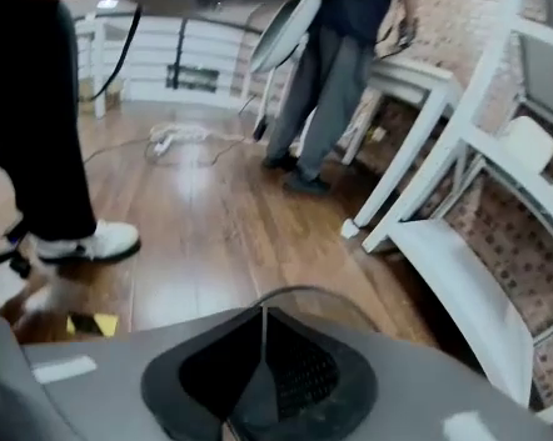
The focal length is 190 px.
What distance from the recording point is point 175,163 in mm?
832

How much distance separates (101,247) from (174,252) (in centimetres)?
20.2

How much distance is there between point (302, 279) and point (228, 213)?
36.3cm

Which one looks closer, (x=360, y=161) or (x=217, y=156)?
(x=217, y=156)

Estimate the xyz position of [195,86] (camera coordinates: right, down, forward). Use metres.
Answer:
(-0.806, -1.354, 1.559)

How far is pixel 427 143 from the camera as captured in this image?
997 mm

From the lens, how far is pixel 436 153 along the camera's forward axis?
0.50 meters

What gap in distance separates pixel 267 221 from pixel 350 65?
0.72 m

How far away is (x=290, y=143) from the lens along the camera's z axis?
1006mm

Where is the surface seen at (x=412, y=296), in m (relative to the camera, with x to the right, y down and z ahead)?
(0.567, 0.320, 0.665)

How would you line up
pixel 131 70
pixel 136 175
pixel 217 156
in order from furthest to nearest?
pixel 131 70, pixel 217 156, pixel 136 175

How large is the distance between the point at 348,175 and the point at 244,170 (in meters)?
0.84

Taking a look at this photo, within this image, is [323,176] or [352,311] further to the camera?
[323,176]

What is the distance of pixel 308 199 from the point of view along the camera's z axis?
95.1cm

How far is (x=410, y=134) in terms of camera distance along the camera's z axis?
615 millimetres

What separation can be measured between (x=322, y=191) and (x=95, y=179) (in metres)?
1.09

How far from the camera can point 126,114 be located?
1.11 m

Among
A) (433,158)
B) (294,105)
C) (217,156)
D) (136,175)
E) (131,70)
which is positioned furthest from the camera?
(131,70)

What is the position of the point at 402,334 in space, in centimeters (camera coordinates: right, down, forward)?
(43.4, 39.2, 52.7)

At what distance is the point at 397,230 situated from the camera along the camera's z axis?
0.66m

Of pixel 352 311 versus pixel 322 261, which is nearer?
pixel 352 311

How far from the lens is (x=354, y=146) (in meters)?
1.49

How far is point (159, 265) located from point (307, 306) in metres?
0.44
